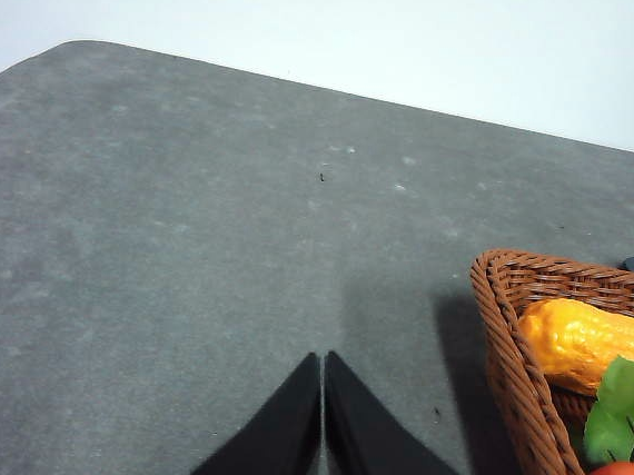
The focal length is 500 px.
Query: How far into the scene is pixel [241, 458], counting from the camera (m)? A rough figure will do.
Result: Approx. 0.08 metres
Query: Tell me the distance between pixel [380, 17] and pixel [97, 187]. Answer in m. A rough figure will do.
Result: Approx. 0.46 metres
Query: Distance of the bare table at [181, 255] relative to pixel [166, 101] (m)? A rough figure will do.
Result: Approx. 0.29 metres
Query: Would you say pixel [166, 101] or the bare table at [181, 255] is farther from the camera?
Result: Pixel [166, 101]
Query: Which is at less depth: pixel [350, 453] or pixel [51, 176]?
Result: Pixel [350, 453]
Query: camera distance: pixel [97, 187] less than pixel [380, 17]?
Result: Yes
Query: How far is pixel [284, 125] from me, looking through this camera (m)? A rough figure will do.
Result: Approx. 0.58 metres
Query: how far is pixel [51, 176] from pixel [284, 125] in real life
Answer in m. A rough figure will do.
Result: Approx. 0.26 metres
